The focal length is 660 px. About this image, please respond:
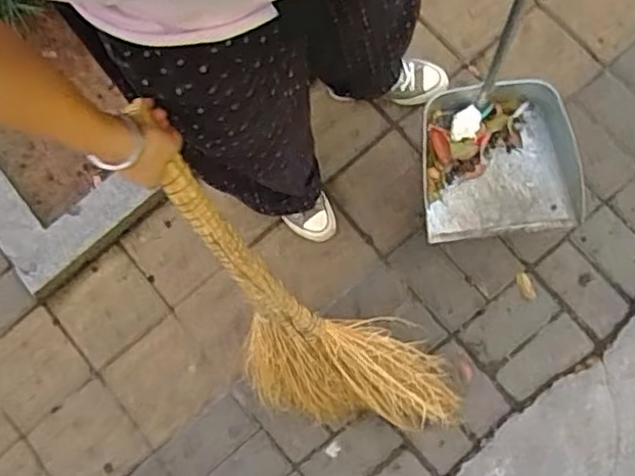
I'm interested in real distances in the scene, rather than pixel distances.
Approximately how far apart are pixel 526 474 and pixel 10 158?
4.157 ft

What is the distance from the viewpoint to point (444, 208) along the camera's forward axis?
47.60 inches

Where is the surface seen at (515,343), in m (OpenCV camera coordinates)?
(0.390, 0.208, 1.297)

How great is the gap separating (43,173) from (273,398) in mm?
746

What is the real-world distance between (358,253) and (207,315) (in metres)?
0.338

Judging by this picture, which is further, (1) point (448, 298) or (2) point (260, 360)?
(1) point (448, 298)

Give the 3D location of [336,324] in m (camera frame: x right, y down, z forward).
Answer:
(0.031, 0.139, 1.063)

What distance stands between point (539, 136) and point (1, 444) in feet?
4.070

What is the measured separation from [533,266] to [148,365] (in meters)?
0.808

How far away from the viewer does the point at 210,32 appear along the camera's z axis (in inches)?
22.17

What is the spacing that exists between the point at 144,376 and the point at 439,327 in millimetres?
608

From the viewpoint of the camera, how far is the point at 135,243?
55.37 inches

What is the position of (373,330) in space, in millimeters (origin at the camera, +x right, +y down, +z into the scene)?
(95, 156, 1110)

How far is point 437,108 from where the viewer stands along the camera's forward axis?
4.064 ft

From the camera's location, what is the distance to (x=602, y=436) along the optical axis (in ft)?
3.958

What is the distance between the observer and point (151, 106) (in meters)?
0.689

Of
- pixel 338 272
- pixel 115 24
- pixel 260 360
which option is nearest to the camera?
pixel 115 24

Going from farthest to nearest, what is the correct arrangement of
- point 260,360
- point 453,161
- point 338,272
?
point 338,272, point 453,161, point 260,360

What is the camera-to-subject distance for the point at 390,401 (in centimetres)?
115.9

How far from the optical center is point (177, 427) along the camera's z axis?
132.6cm

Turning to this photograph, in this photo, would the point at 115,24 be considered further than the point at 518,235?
No

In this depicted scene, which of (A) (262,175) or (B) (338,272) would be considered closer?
(A) (262,175)

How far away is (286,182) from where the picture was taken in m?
1.013
